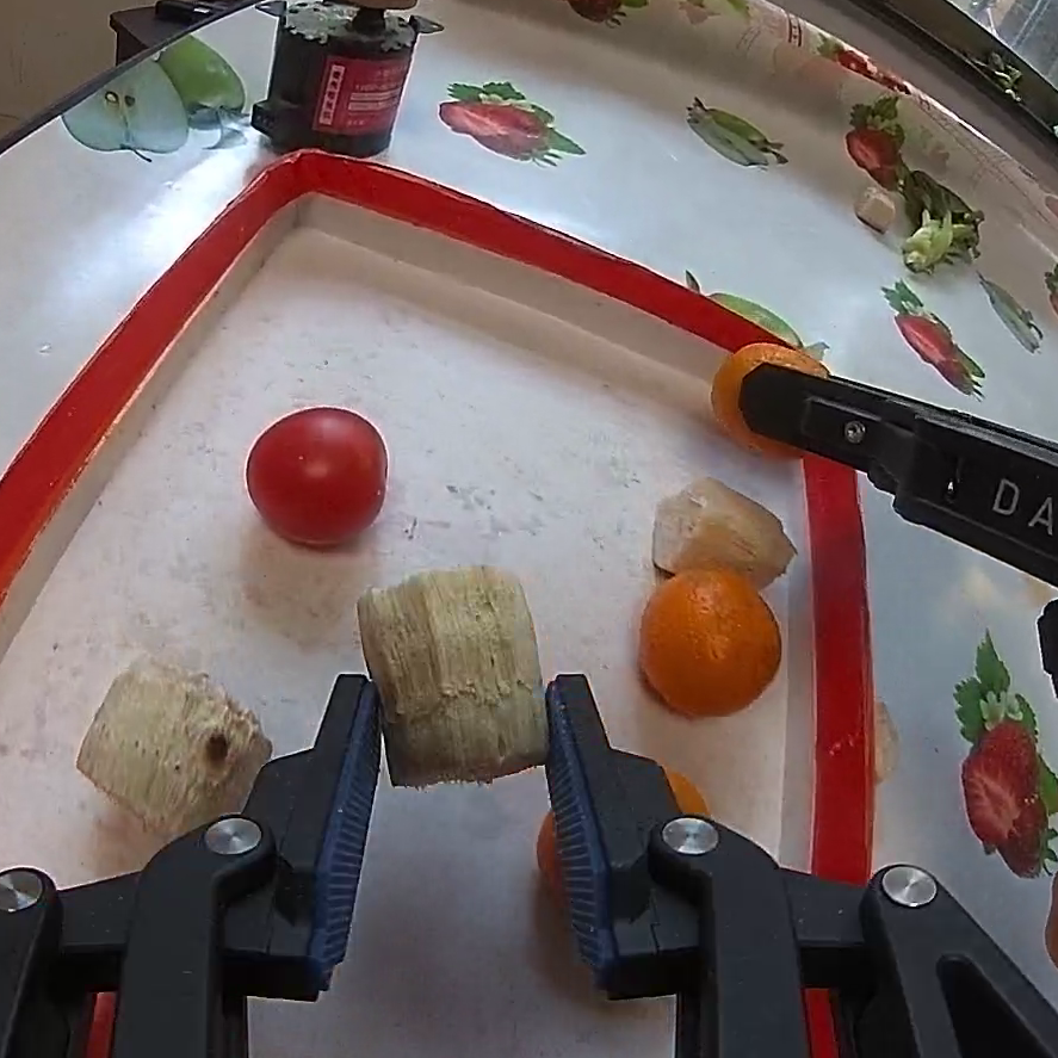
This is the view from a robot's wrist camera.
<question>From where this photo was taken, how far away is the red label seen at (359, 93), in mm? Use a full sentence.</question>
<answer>The z-distance from the camera to the red label seen at (359, 93) is 256 mm.</answer>
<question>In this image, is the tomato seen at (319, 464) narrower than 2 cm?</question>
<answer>No.</answer>
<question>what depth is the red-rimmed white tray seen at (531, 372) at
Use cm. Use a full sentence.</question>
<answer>The depth of the red-rimmed white tray seen at (531, 372) is 23.1 cm.</answer>
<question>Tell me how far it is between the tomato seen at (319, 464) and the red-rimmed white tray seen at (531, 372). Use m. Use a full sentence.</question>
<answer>Going straight from the tomato seen at (319, 464) to the red-rimmed white tray seen at (531, 372) covers 0.095 m.</answer>
